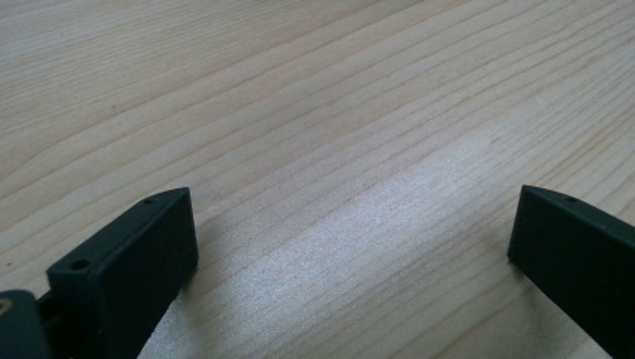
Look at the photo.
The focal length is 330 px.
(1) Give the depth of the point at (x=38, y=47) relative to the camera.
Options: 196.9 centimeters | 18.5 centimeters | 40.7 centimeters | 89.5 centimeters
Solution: 18.5 centimeters
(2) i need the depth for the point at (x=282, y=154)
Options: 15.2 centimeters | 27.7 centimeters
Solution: 15.2 centimeters
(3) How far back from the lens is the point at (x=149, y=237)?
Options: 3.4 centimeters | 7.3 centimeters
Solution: 7.3 centimeters
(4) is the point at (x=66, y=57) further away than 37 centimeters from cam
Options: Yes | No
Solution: No
